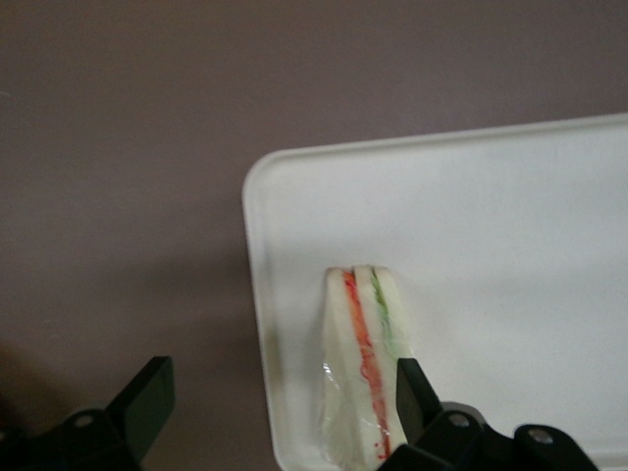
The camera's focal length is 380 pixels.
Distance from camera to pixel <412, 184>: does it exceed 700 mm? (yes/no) No
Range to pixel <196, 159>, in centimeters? 29.1
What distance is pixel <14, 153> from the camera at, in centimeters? 29.9
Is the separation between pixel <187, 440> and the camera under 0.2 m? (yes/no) No
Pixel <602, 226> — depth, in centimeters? 27.8
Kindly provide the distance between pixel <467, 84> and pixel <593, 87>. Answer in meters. 0.088
